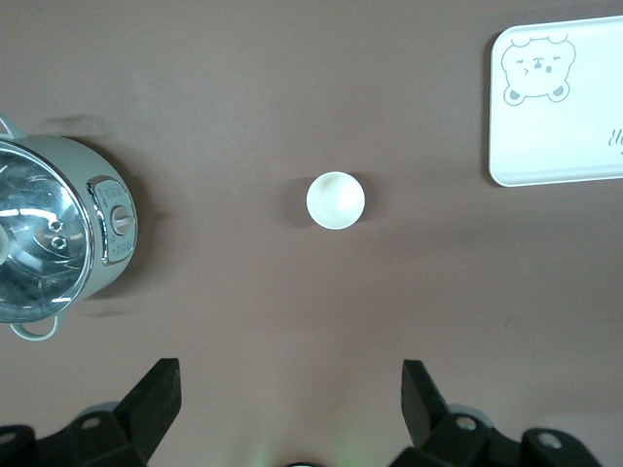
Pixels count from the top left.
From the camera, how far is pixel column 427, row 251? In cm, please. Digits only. 60.1
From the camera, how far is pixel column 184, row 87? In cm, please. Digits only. 55.3
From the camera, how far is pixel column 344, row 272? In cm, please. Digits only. 61.2
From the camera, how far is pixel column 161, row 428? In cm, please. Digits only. 13.1
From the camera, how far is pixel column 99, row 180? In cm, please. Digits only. 50.4
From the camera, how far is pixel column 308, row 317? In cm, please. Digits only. 63.2
